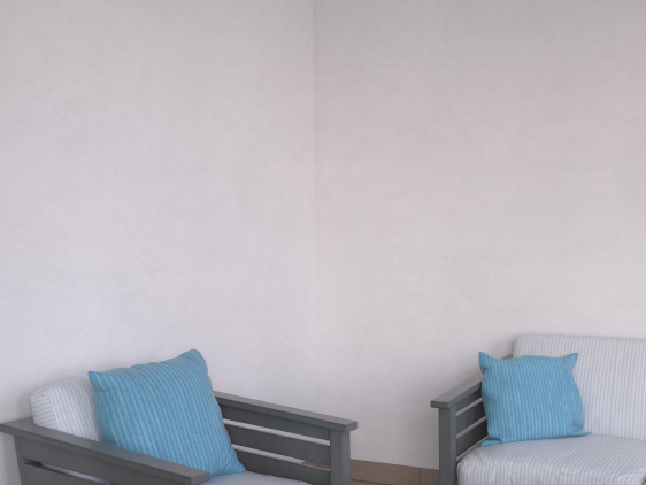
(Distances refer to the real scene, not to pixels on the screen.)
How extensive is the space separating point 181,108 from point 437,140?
1.21 m

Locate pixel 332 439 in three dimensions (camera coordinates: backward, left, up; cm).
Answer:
(-341, -3, -65)

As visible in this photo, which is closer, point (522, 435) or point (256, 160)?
point (522, 435)

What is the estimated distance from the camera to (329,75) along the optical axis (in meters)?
4.86

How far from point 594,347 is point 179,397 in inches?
67.0

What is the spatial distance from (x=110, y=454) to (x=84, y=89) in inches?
52.1

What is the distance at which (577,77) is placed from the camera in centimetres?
424

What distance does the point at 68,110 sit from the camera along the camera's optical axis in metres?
3.52

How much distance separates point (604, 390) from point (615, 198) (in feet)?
2.63

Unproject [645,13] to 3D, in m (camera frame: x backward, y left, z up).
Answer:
(-4.08, -1.32, 0.94)

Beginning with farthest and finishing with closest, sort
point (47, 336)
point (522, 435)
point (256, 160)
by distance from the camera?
point (256, 160)
point (522, 435)
point (47, 336)

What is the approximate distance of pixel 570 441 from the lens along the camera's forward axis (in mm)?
3792

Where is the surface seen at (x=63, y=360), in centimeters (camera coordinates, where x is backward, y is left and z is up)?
(-353, 88, -40)

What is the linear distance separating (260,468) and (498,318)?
137 cm

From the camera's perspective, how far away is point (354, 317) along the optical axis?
15.9 feet

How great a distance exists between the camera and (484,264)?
449 centimetres

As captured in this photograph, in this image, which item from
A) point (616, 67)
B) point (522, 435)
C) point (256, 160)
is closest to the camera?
point (522, 435)

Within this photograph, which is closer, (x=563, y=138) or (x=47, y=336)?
(x=47, y=336)

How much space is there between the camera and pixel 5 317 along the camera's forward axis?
3.31m

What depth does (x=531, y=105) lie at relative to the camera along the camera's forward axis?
4348 millimetres

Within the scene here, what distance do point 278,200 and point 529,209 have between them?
1127 millimetres

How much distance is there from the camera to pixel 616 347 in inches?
158
